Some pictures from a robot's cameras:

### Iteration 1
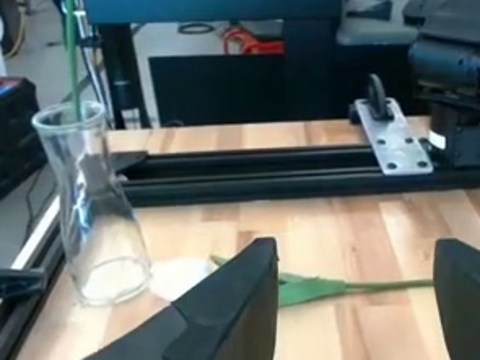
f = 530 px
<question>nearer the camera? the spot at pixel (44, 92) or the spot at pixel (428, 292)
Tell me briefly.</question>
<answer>The spot at pixel (428, 292) sits closer.</answer>
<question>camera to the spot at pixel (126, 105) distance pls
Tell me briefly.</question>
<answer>Roughly 88.2 inches from the viewpoint.</answer>
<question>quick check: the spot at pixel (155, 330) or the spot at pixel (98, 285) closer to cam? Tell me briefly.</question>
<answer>Pretty sure it's the spot at pixel (155, 330).</answer>

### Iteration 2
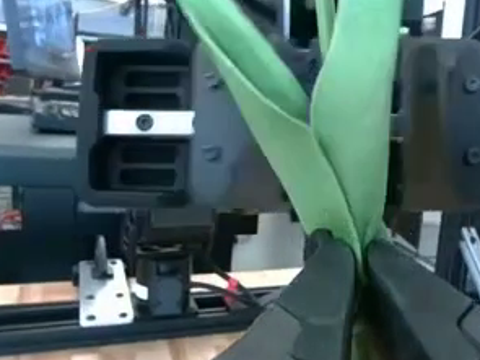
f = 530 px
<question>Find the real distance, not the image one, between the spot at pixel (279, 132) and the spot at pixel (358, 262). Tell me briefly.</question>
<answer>They're about 1.3 inches apart.</answer>
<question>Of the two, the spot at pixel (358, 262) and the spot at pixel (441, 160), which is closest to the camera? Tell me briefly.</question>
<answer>That would be the spot at pixel (358, 262).</answer>
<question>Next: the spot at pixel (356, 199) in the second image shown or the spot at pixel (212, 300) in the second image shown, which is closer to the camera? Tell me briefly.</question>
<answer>The spot at pixel (356, 199) in the second image shown is closest.</answer>
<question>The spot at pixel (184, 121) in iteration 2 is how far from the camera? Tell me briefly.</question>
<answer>7.2 inches or so.</answer>
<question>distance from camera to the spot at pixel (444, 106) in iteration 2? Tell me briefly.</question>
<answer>The camera is 6.4 inches from the spot at pixel (444, 106) in iteration 2.</answer>
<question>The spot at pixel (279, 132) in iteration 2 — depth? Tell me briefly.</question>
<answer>4.3 inches, roughly.</answer>
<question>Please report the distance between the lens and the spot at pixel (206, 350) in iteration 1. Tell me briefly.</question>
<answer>Its depth is about 2.5 inches.</answer>
